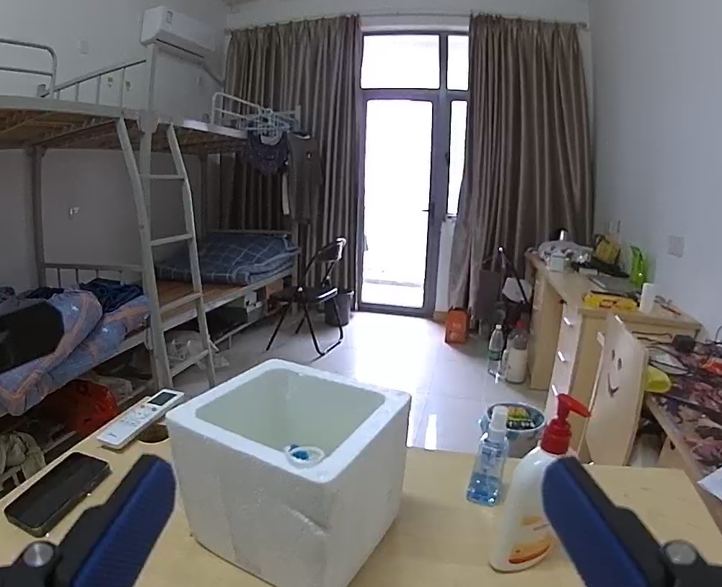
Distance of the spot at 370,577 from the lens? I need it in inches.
14.5
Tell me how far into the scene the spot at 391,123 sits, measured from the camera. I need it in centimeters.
371.7
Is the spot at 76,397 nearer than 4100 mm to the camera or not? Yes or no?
Yes.
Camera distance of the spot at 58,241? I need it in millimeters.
2332
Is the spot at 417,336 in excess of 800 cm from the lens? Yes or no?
No.
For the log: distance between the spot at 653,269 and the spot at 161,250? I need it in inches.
136.1
